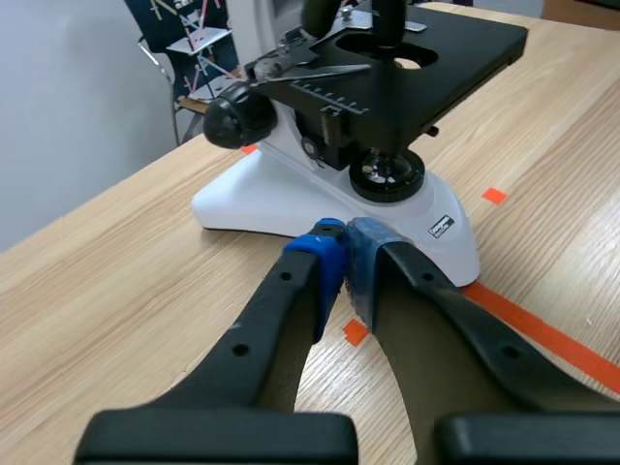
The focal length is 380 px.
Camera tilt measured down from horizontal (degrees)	47
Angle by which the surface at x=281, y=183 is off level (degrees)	20
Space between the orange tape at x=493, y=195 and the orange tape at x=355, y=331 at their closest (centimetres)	19.6
